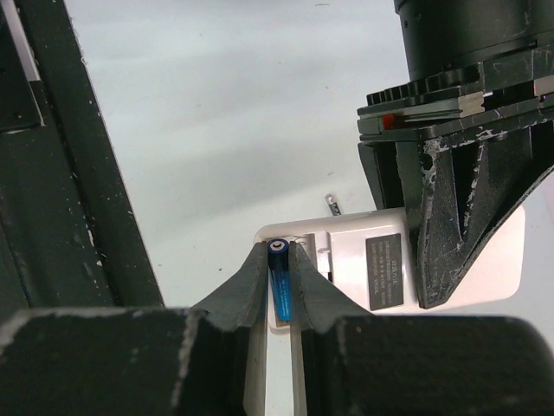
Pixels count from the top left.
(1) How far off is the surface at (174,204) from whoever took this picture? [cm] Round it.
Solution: 35 centimetres
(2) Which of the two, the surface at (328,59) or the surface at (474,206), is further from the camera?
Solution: the surface at (328,59)
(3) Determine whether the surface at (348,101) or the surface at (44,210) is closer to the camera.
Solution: the surface at (44,210)
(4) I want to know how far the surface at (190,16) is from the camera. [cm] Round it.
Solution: 38 centimetres
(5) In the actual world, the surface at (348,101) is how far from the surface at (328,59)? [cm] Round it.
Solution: 6 centimetres
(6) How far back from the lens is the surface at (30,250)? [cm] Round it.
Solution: 29 centimetres
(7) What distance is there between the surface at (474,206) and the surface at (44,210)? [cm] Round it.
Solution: 33 centimetres
